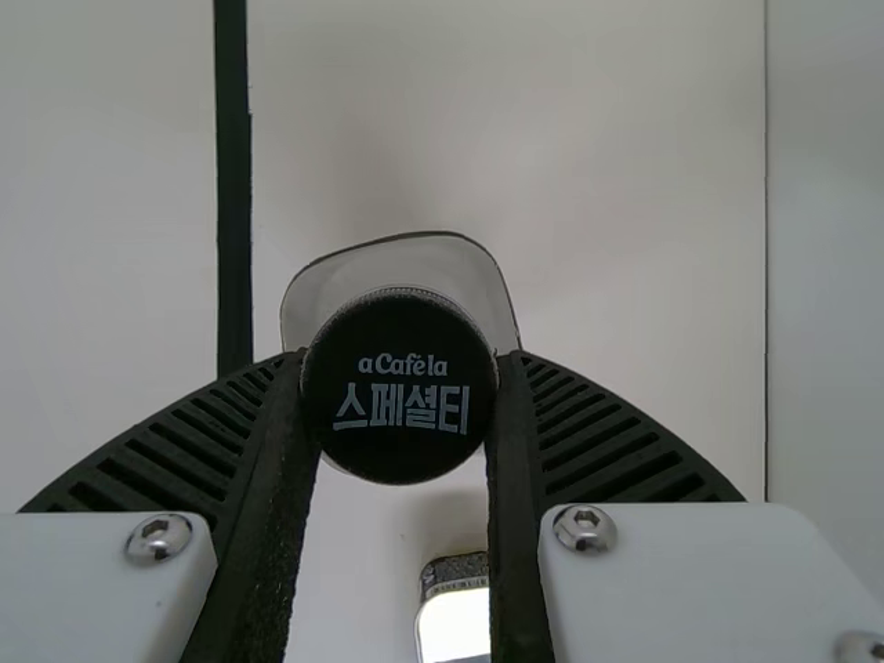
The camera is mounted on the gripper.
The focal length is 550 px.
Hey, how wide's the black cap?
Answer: In reality, the black cap is 38 millimetres wide.
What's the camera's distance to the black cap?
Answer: Looking through the camera, the black cap is about 105 millimetres away.
